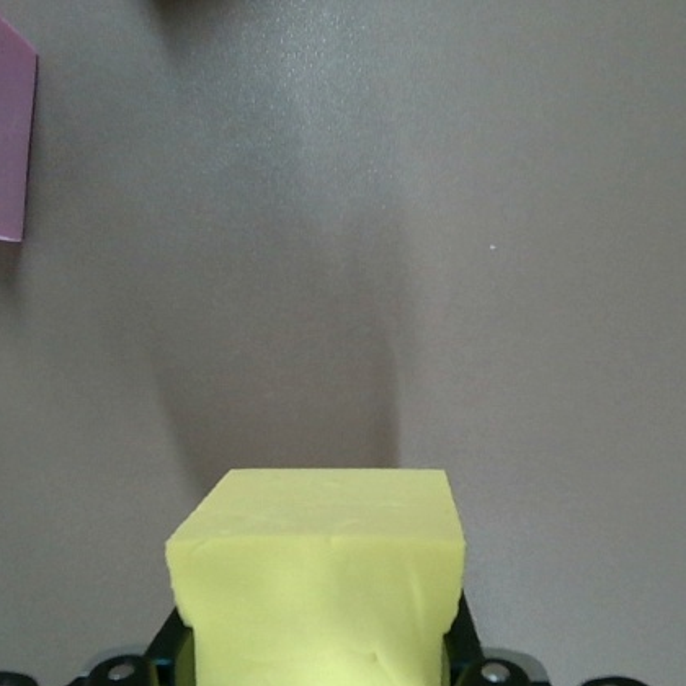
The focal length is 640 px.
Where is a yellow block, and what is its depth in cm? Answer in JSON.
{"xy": [317, 579], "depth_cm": 13.3}
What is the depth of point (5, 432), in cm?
21.8
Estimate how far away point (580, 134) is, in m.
0.216
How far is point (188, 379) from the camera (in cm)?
21.9
